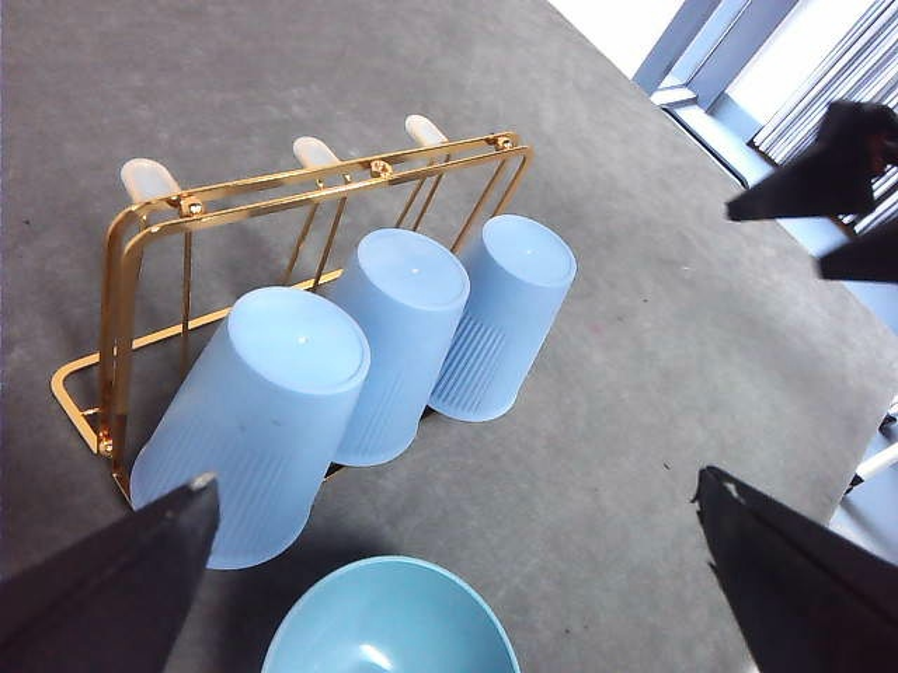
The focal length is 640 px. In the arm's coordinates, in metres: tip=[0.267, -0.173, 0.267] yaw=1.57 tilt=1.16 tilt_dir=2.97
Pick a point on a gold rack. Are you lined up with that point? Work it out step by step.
Gold rack: at (101, 421)
Where the gripper would land, going straight down: below the image
Error right in the image ≈ -0.110 m
Error up in the image ≈ 0.121 m
Image right, in the arm's axes = (cos(yaw), sin(yaw)) = (cos(1.57), sin(1.57)) = (0.001, 1.000)
Image up, in the arm's axes = (-sin(yaw), cos(yaw)) = (-1.000, 0.001)
Move = error right × image right + error up × image up = -0.110 × (0.001, 1.000) + 0.121 × (-1.000, 0.001) = (-0.121, -0.110) m
Goal = tip + move = (0.267, -0.173) + (-0.121, -0.110) = (0.146, -0.283) m
Length of the move = √((-0.121)² + (-0.110)²) = 0.164 m
Lined up (within 0.02 m)? 0.164 ≥ 0.02, so no
